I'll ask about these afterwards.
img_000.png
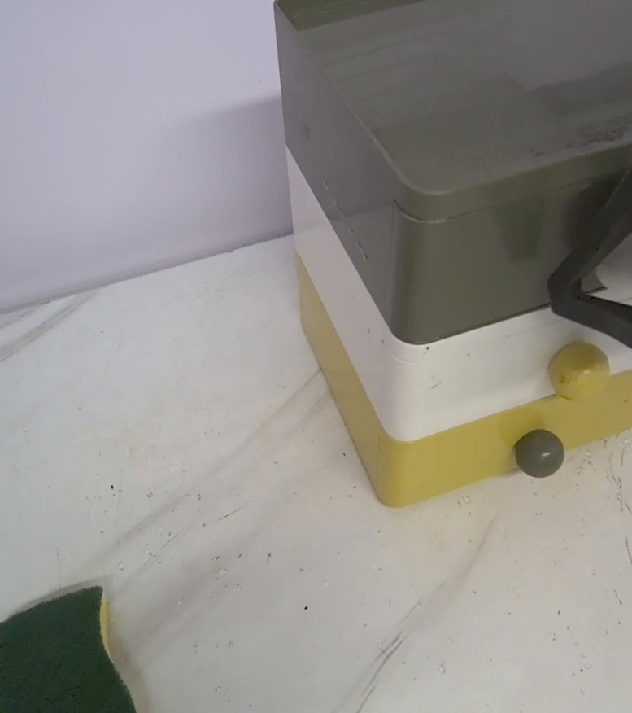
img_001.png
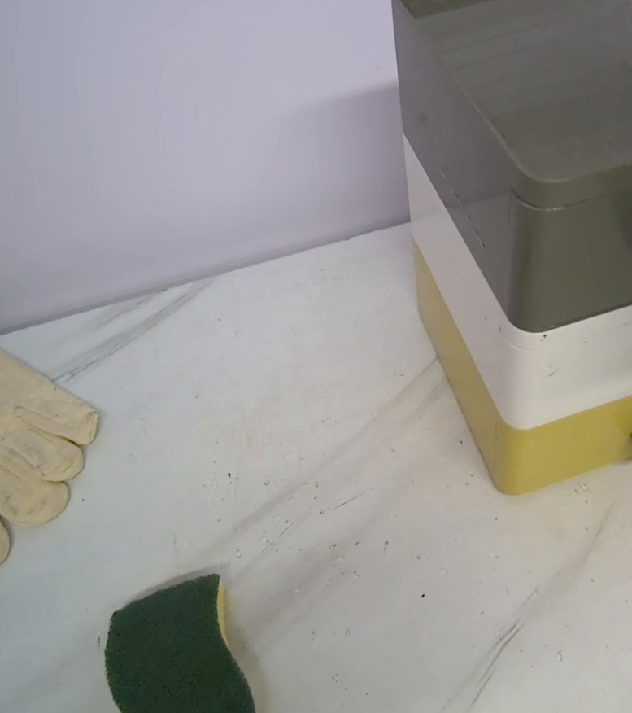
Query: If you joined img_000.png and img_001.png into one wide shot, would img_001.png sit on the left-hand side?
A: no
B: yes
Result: B
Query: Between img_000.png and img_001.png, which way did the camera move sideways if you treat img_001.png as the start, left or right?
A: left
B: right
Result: B
